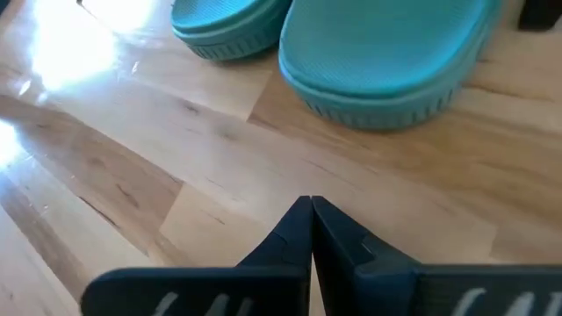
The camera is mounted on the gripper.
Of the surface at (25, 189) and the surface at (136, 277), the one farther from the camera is the surface at (25, 189).
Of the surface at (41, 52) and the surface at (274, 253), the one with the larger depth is the surface at (41, 52).
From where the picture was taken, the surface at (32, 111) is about 264 millimeters away.
